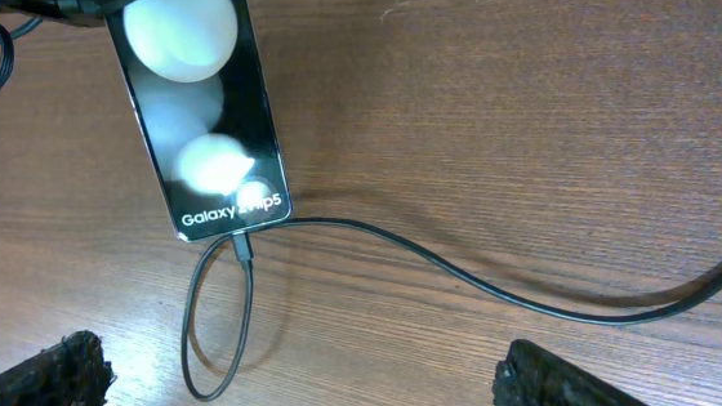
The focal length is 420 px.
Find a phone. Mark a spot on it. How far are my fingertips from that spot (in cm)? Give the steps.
Where the fingertips would meet: at (306, 357), depth ≈ 9.5 cm
Phone: at (205, 123), depth ≈ 21.8 cm
Ahead = object depth - fingertip depth = 21.8 - 9.5 = 12.3 cm
Right of the fingertips ≈ -5.3 cm
Down from the fingertips ≈ -7.7 cm
Total distance = √(ahead² + right² + down²) = √(12.3² + (-5.3)² + (-7.7)²) = 15.4 cm
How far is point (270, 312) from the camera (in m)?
0.288
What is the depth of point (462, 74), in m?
0.231
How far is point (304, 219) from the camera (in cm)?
27.4
